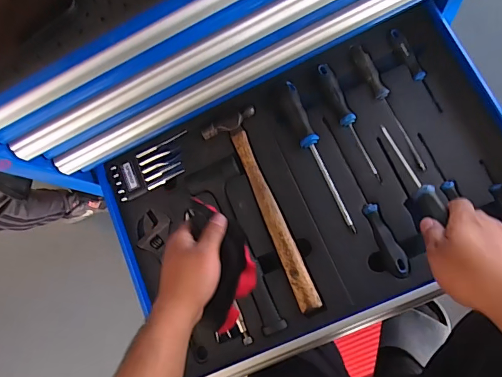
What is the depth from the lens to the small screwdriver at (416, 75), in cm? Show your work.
Opposite edges: (391, 29), (440, 112)
Real span across the view ~ 14.7 cm
Apparent span = sqrt((440 - 391)**2 + (112 - 29)**2) = 96 px
Focal length ~ 390 px
Depth = focal length * real span / apparent span = 390 * 14.7 / 96 = 59.7 cm
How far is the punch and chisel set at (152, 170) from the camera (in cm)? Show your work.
Opposite edges: (107, 171), (186, 133)
Real span across the view ~ 14.9 cm
Apparent span = sqrt((186 - 107)**2 + (171 - 133)**2) = 88 px
Depth = focal length * real span / apparent span = 390 * 14.9 / 88 = 66.0 cm
